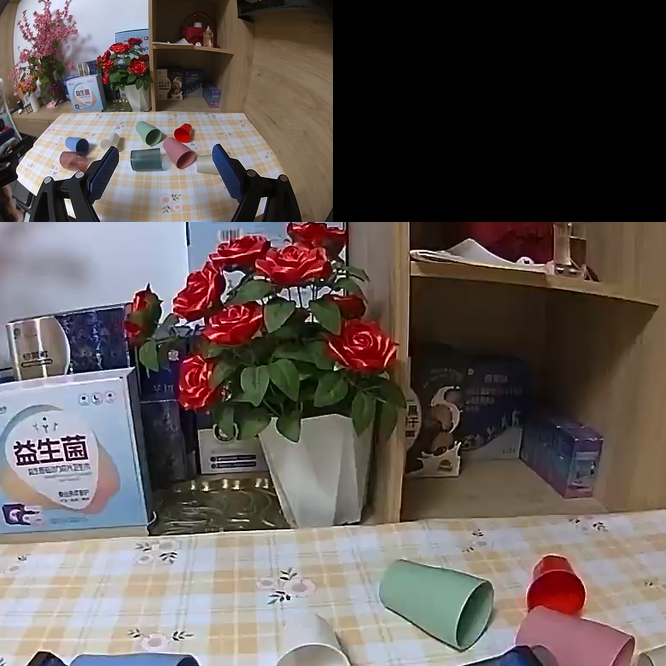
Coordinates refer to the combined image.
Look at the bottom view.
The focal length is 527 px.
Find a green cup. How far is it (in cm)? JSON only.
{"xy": [438, 604], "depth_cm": 47.4}
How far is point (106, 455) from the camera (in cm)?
74.5
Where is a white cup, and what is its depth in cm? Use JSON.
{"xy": [311, 658], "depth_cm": 42.4}
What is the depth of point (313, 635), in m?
0.433
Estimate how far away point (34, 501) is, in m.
0.766
